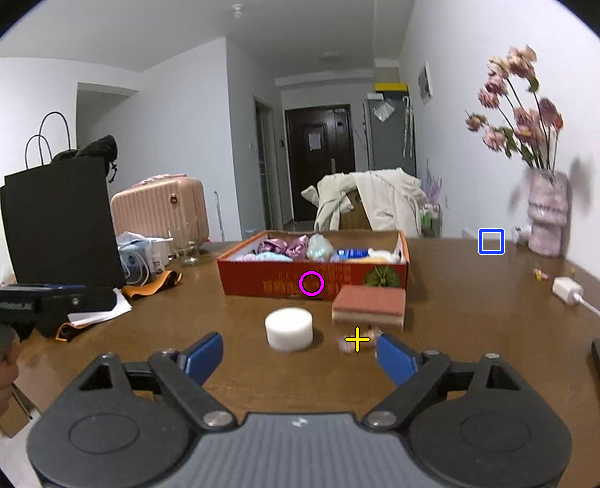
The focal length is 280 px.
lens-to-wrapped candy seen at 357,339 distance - 325 millimetres.
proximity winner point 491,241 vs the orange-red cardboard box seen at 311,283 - The orange-red cardboard box seen at 311,283.
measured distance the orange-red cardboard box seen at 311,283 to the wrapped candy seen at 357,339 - 146 millimetres.
